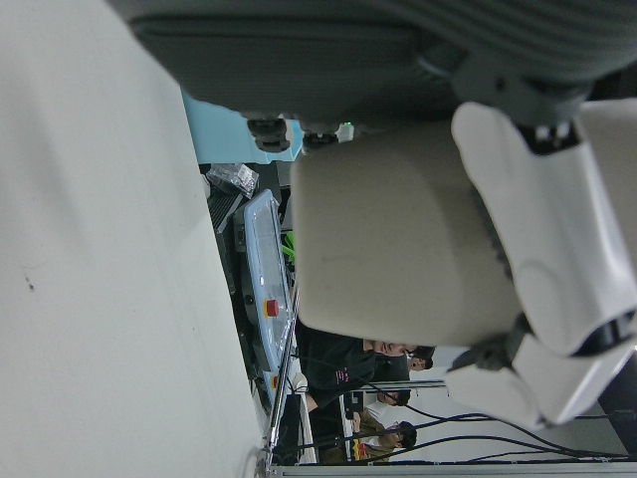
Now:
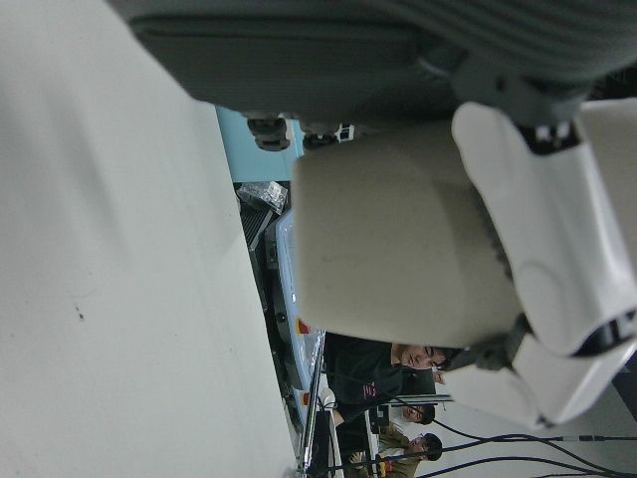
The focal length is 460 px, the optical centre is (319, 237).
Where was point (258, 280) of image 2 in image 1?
[225, 262]
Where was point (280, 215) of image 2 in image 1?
[250, 199]
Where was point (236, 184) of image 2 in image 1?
[202, 166]
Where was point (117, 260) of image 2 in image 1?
[72, 234]
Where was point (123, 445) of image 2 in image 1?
[77, 415]
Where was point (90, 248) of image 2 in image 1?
[42, 220]
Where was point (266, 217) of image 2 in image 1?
[235, 201]
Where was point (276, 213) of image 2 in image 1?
[246, 197]
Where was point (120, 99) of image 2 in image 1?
[76, 73]
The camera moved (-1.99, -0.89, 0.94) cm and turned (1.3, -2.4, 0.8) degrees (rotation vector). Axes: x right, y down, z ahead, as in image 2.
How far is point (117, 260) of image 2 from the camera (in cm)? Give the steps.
Match in image 1: (72, 234)
Lens distortion: small
With the camera's turn undone = (72, 234) rotated by (-1.3, 2.4, -0.8) degrees = (96, 248)
Disparity in x = 96 - 117 = -21 px
Pixels from centre = 96 - 319 = -223 px
Depth = (focal length · move right - pixels from centre · move ahead) / disparity = (460 · (-1.99) - (-223) · 0.94) / (-21) = (-915.4 - (-209.62)) / (-21) = -705.78 / (-21) = 33.6 cm
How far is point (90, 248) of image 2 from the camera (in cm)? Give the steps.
Match in image 1: (42, 220)
Lens distortion: small
With the camera's turn undone = (42, 220) rotated by (-1.3, 2.4, -0.8) degrees = (68, 234)
Disparity in x = 68 - 90 = -22 px
Pixels from centre = 68 - 319 = -251 px
Depth = (focal length · move right - pixels from centre · move ahead) / disparity = (460 · (-1.99) - (-251) · 0.94) / (-22) = (-915.4 - (-235.94)) / (-22) = -679.46 / (-22) = 30.9 cm
